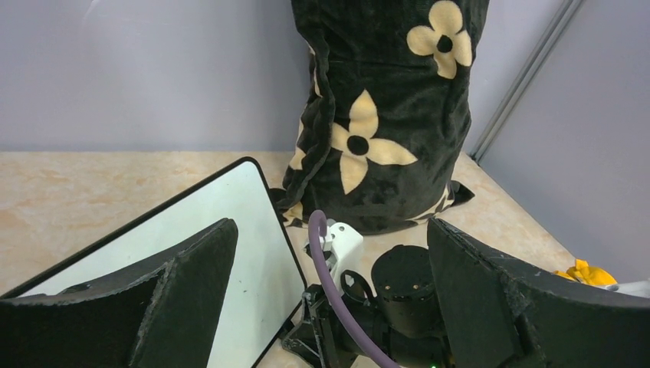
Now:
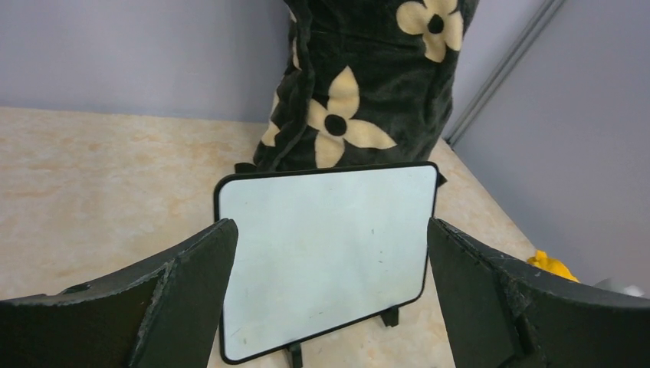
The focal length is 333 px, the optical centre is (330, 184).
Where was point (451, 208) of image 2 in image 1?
[481, 221]
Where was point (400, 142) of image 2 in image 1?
[421, 157]
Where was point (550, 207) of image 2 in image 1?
[588, 215]
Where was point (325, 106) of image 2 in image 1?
[347, 128]
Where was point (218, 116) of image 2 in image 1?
[248, 147]
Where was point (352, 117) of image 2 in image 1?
[373, 136]
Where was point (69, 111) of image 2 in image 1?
[119, 152]
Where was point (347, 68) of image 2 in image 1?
[365, 92]
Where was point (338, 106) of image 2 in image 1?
[359, 128]
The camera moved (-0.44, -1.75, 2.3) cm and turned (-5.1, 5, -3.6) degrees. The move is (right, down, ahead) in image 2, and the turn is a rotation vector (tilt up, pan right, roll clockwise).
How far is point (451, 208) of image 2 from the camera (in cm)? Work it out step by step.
Match in image 1: (481, 221)
Lens distortion: small
With the camera's turn undone = (481, 221) rotated by (5.1, -5, 3.6) degrees = (445, 199)
Parallax in y = 199 - 208 = -9 px, too small to triangulate
Estimated depth ~ 74.2 cm
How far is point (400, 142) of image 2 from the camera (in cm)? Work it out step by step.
Match in image 1: (421, 157)
Lens distortion: small
With the camera's turn undone = (421, 157) rotated by (5.1, -5, 3.6) degrees = (394, 133)
Parallax in y = 133 - 142 = -9 px, too small to triangulate
Estimated depth ~ 49.8 cm
